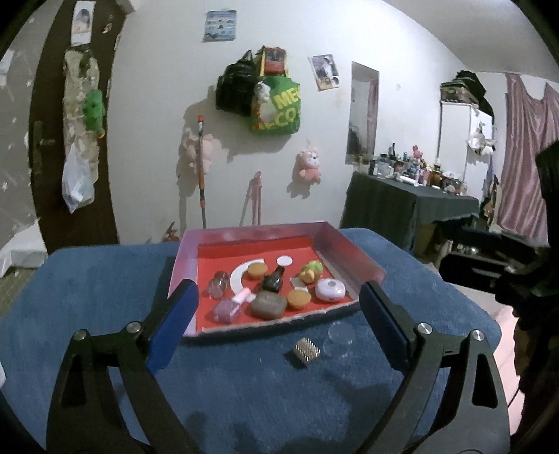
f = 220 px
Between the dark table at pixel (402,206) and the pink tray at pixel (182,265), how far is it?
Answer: 126 cm
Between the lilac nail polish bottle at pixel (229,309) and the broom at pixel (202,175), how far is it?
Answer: 108 cm
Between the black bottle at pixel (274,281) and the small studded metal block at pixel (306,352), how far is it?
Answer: 15 cm
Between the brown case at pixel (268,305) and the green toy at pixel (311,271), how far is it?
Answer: 10 cm
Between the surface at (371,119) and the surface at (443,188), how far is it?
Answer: 89 cm
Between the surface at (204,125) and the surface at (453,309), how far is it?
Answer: 146 cm
